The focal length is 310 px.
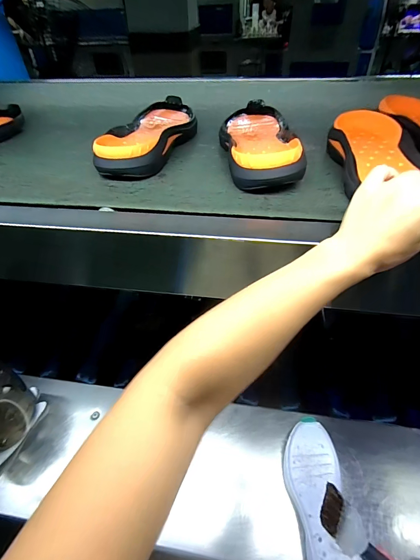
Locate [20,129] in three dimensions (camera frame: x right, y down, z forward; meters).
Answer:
(-0.364, -0.290, 0.593)

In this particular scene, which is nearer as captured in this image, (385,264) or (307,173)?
(385,264)

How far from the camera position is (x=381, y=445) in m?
0.561

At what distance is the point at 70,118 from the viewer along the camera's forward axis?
62.8 centimetres

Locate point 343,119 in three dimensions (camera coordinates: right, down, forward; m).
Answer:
(0.207, -0.250, 0.477)

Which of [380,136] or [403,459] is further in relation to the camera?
[403,459]

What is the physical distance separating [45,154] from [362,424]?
29.57 inches

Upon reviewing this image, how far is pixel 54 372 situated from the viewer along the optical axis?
29.45 inches

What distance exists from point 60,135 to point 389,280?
759 mm

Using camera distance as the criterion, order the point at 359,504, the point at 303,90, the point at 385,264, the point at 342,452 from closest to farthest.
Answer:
1. the point at 385,264
2. the point at 359,504
3. the point at 342,452
4. the point at 303,90

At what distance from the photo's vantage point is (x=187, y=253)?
0.794m

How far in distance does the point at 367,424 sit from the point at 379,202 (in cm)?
48.8

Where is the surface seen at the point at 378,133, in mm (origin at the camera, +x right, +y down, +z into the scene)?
(254, -221, 465)

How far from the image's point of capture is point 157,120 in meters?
0.578

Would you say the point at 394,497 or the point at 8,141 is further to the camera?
the point at 8,141

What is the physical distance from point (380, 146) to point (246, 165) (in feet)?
0.712

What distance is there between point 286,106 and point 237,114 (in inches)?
7.08

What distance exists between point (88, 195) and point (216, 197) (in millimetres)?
175

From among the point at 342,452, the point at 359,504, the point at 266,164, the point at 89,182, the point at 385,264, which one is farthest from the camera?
the point at 342,452

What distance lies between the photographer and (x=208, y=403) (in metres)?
0.216

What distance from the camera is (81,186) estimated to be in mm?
437

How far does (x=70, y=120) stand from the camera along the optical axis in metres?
0.625

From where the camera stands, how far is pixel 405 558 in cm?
44.8
